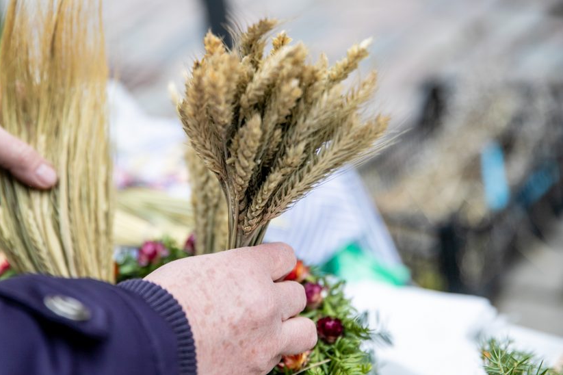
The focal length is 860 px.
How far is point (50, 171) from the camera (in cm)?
56.4
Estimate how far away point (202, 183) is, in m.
0.523
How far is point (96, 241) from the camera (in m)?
0.577
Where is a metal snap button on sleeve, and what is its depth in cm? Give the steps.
Position in the image: (67, 307)
Endpoints: (44, 299), (91, 316)
Apparent size = √((91 - 44)² + (316 - 299)²) = 50 px
Actual size ≈ 2.2 cm
Depth = focal length · actual size / apparent size = 860 · 2.2 / 50 = 37.8 cm
